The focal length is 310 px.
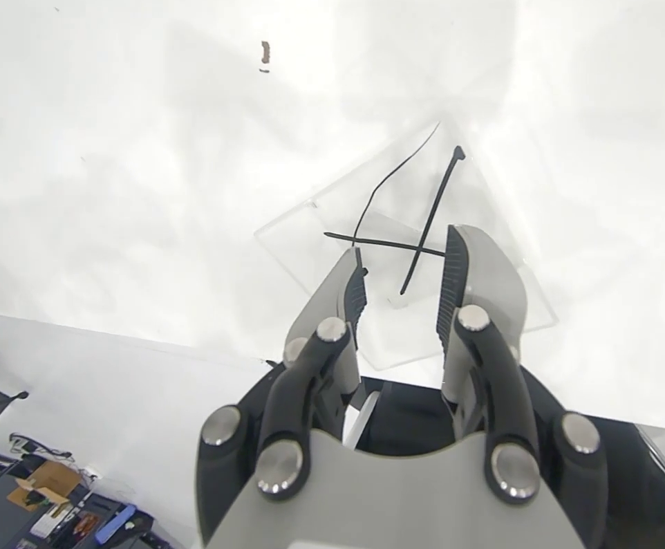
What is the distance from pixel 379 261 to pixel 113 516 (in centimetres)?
553.1

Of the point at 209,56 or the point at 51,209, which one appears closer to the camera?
the point at 209,56

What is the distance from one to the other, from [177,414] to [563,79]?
8.728ft

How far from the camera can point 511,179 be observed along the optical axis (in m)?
0.121

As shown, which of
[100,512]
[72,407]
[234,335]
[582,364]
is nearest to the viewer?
[582,364]

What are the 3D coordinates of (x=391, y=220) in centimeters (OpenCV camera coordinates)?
(3.2, -2.8, 15.7)

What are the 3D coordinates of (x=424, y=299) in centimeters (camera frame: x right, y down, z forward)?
(5.6, 1.5, 18.1)

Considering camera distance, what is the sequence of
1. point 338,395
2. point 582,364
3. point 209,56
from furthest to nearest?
point 582,364, point 209,56, point 338,395

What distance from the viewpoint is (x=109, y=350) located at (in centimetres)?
207.0

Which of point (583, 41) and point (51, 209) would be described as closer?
point (583, 41)

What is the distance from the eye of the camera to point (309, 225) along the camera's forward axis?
179mm

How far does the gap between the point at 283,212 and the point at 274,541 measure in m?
0.147

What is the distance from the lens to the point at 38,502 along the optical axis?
393.5cm

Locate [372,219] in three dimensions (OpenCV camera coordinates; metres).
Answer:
(0.023, -0.030, 0.161)

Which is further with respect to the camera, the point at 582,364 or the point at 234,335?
the point at 234,335

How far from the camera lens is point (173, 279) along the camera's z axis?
255mm

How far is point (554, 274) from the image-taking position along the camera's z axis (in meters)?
0.139

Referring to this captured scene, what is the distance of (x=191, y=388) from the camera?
205.3cm

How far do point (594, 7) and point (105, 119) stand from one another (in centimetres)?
23.0

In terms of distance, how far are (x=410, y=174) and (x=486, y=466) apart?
0.118 m

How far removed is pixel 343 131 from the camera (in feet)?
0.457

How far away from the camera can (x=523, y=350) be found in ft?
0.576

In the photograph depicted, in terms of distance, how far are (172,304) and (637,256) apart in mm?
307
